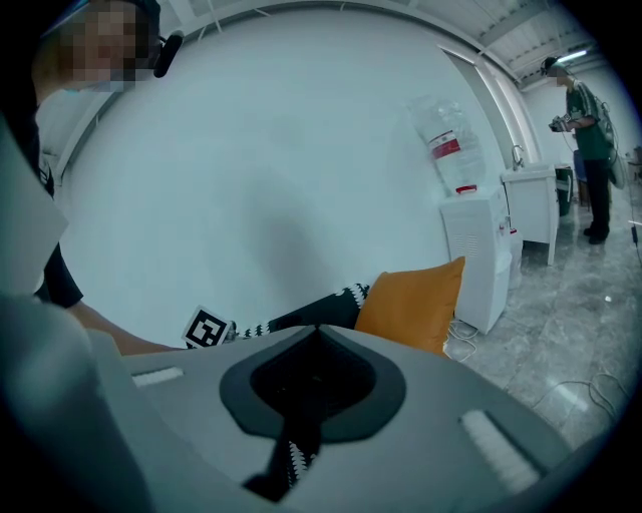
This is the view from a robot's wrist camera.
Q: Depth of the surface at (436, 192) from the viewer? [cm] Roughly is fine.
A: About 70 centimetres
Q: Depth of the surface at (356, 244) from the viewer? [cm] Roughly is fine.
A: About 69 centimetres
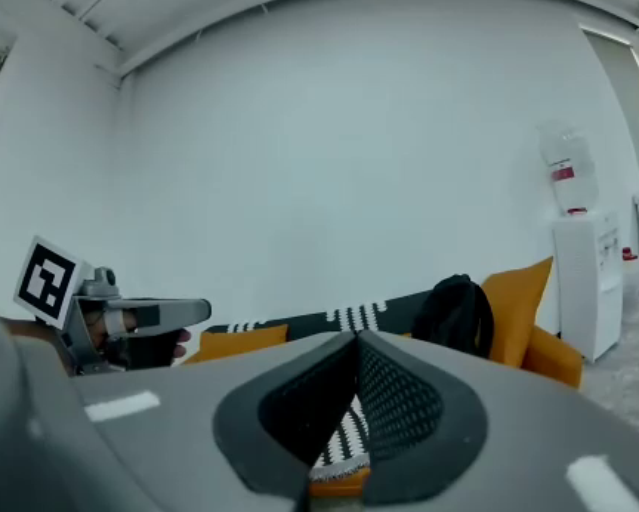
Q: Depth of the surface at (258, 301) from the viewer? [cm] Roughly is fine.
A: About 133 centimetres
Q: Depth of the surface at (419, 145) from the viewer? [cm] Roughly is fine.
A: About 104 centimetres
